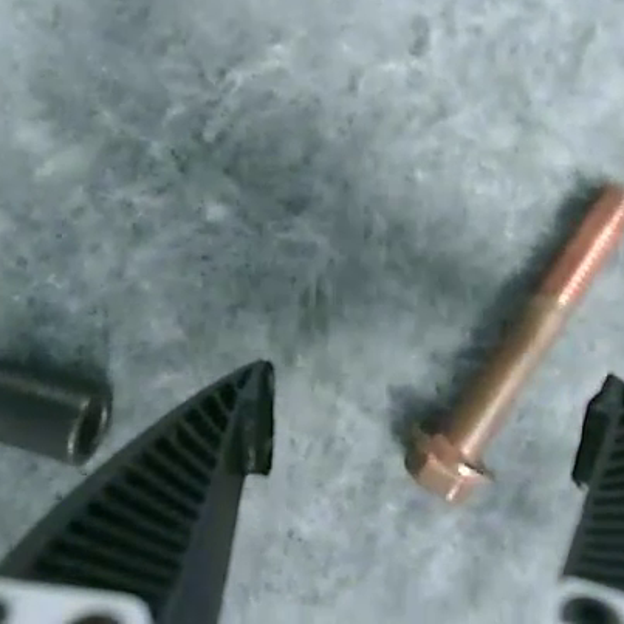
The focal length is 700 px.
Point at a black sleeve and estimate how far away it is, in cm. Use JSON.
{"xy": [28, 408], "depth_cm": 15.3}
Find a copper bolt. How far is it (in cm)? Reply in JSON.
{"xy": [517, 347], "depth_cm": 14.6}
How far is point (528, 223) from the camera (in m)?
0.152
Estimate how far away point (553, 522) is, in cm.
14.9
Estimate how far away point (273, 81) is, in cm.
16.2
